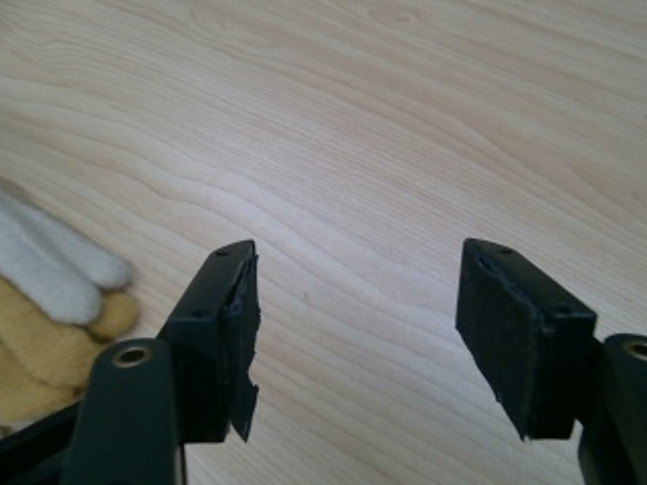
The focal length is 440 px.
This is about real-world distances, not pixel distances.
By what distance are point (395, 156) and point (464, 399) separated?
127 millimetres

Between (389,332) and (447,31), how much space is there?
205mm

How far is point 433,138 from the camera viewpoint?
0.243 m

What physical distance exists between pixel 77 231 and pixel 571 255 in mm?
242

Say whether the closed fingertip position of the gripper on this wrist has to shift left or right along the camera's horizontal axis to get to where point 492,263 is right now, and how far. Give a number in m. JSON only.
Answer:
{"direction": "right", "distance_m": 0.026}

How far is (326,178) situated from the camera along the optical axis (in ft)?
0.762

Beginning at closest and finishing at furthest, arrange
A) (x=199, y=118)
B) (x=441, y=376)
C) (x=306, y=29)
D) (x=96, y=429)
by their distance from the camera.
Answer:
(x=96, y=429)
(x=441, y=376)
(x=199, y=118)
(x=306, y=29)

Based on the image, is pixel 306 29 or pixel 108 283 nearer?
pixel 108 283

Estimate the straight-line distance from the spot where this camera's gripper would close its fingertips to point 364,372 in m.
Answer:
0.088

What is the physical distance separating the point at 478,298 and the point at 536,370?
0.075ft

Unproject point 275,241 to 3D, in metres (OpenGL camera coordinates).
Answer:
(-0.023, 0.001, -0.215)

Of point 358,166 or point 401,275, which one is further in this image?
point 358,166

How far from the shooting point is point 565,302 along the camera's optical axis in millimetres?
71

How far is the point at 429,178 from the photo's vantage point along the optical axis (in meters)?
0.231

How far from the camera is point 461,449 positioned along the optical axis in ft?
0.559

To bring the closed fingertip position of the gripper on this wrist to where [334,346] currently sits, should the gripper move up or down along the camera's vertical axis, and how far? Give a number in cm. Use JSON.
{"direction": "down", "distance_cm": 3.9}

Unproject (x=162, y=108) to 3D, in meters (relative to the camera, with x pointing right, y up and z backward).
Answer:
(-0.096, 0.080, -0.261)

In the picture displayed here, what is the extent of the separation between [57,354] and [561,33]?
0.328 metres

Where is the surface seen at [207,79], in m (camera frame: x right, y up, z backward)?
(-0.072, 0.101, -0.271)

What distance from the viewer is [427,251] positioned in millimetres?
211

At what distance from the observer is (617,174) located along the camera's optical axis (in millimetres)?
226

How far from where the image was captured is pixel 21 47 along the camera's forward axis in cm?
29.4

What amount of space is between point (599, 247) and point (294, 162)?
15.6cm

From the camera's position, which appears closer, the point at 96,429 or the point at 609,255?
the point at 96,429

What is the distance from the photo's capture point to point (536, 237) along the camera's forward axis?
212 mm

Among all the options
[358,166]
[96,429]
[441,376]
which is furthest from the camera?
[358,166]

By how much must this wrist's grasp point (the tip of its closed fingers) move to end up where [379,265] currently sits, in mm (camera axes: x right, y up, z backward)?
(18, -4, -95)
